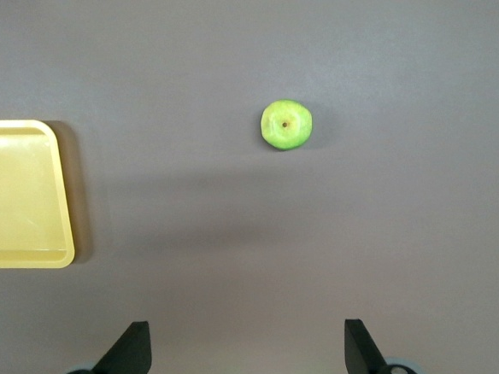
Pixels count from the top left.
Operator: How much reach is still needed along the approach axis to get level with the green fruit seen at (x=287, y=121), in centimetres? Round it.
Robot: 33
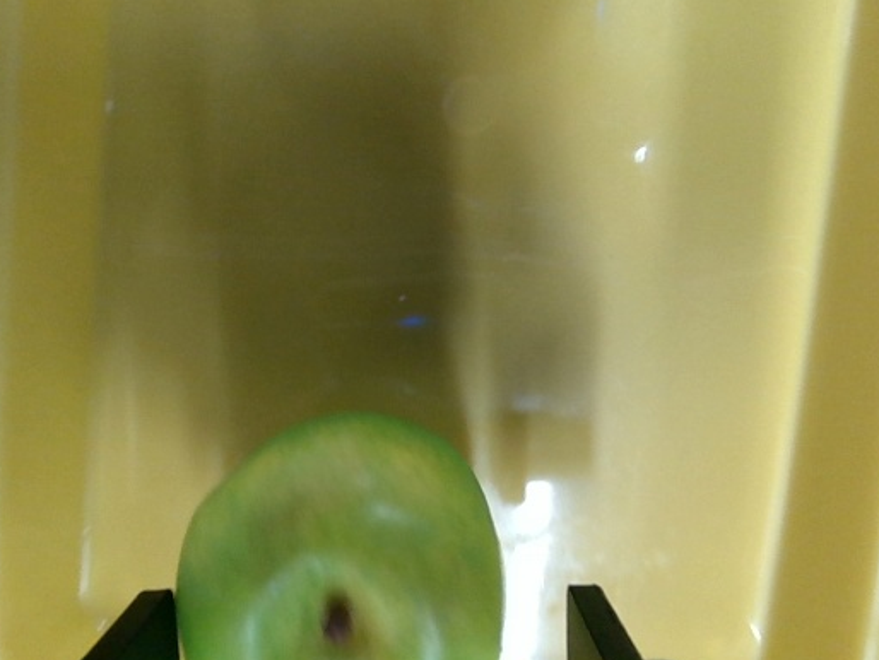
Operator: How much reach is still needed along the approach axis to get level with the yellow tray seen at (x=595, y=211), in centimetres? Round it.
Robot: 4
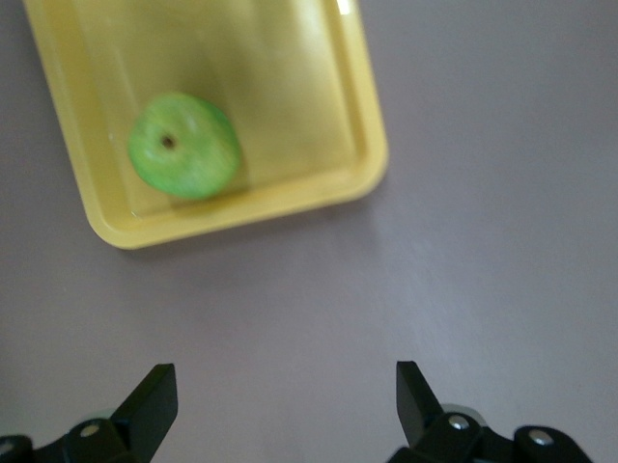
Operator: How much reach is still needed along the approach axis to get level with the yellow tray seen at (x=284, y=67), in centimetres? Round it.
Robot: 17
